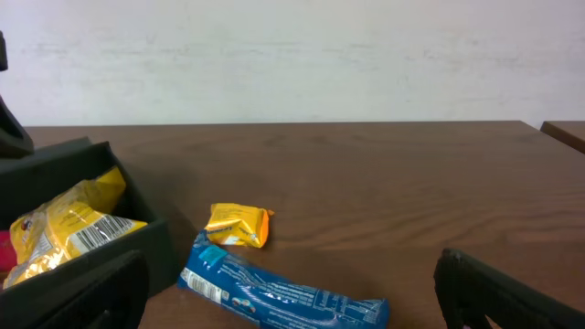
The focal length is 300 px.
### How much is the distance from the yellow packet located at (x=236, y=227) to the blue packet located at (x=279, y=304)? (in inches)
4.2 in

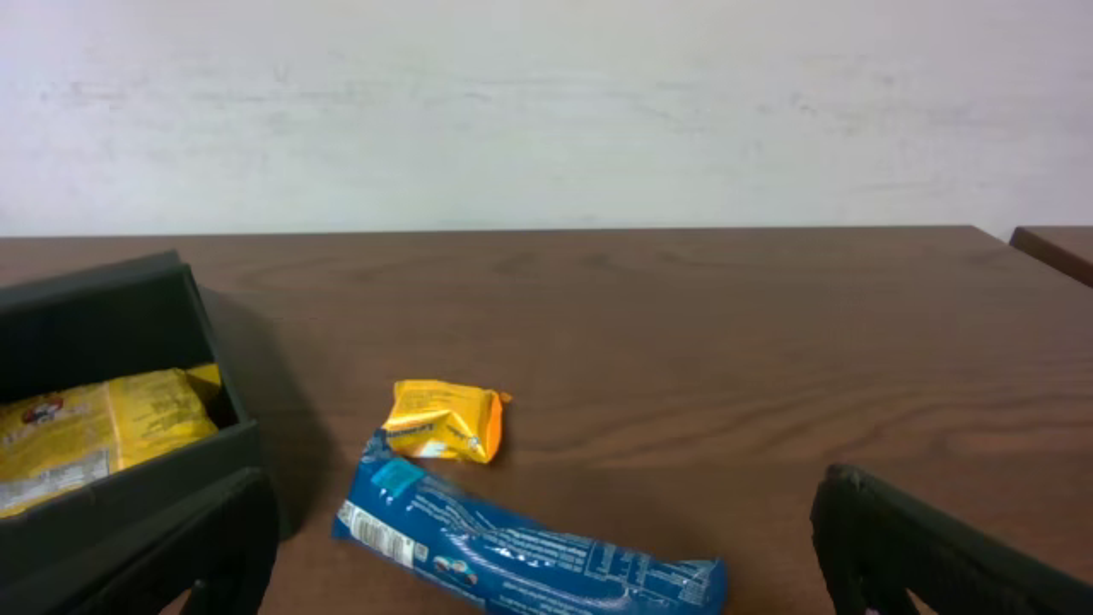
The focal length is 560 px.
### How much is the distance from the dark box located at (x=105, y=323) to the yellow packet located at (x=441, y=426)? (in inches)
8.7 in

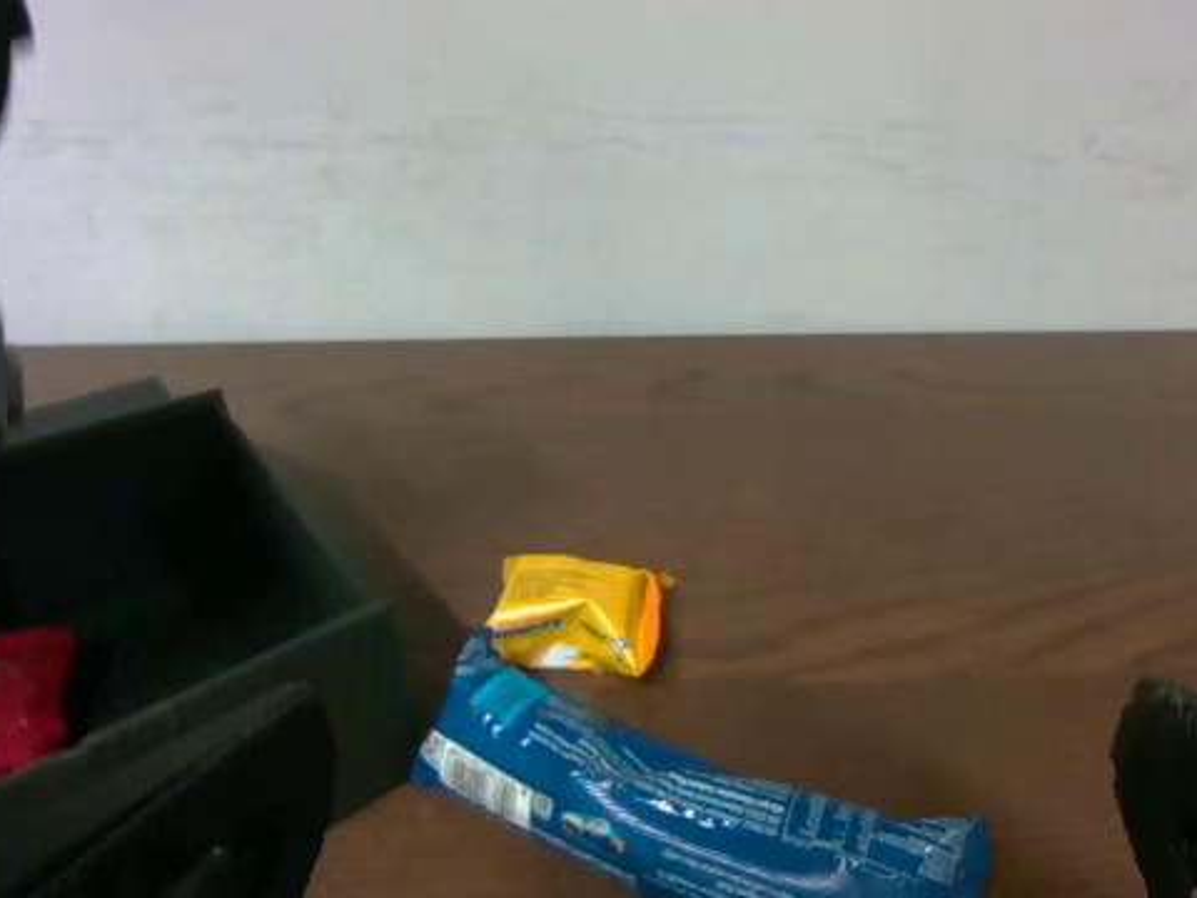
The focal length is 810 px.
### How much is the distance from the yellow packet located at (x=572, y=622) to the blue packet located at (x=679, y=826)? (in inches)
4.1 in

